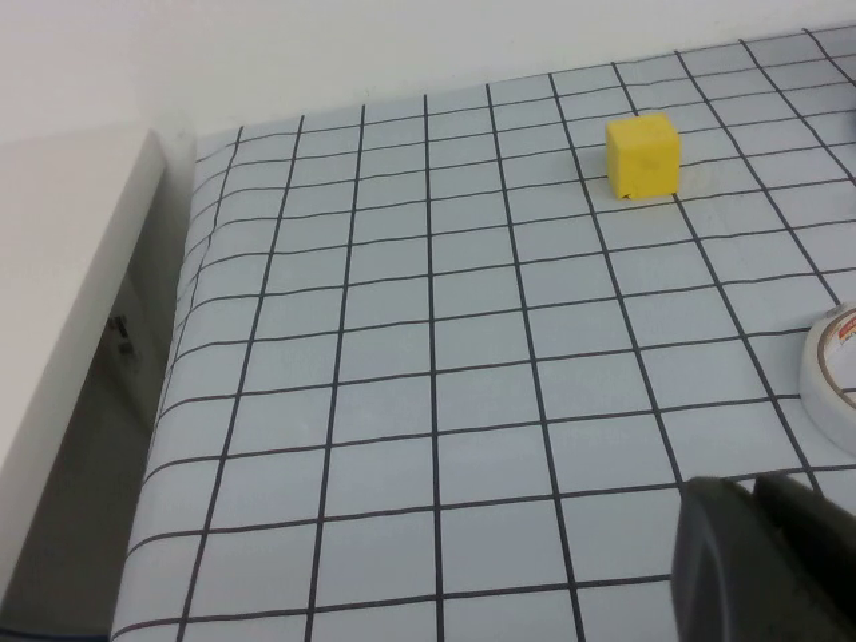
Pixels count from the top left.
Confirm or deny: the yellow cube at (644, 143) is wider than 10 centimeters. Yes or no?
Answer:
No
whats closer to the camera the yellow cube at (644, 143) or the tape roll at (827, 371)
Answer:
tape roll
